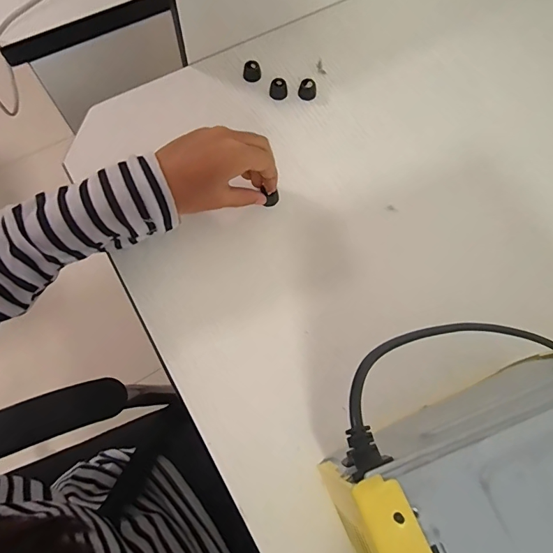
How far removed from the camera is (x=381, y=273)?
355 millimetres

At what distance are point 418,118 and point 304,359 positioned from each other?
0.918 feet

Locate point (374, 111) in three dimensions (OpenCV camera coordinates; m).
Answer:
(0.103, -0.173, 0.426)

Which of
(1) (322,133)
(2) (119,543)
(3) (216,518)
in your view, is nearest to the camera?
(2) (119,543)

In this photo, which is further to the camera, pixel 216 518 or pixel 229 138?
pixel 216 518

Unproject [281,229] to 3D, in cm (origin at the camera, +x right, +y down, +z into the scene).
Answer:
(0.4, -4.3, 37.3)

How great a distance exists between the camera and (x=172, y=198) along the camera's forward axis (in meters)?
0.296

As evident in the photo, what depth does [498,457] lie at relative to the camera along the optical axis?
0.158 meters

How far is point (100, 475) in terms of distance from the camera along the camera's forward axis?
462 mm

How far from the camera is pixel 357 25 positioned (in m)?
0.459

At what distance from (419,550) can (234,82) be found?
0.431 meters

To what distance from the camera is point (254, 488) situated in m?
0.291

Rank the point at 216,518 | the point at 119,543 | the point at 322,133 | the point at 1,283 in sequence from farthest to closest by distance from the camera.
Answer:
1. the point at 216,518
2. the point at 322,133
3. the point at 119,543
4. the point at 1,283

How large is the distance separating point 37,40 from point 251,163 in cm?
32.4

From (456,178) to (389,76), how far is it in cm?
13.9

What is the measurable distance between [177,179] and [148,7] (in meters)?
0.319

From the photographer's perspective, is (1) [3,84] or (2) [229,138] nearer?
(2) [229,138]

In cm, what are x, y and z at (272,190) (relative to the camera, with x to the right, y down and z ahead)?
(-0.3, -7.6, 36.2)

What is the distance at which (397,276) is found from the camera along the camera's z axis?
0.355 m

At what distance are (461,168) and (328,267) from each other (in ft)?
0.575

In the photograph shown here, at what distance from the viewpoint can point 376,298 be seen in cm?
34.4

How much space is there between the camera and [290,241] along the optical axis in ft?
1.211

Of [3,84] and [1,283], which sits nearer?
[1,283]
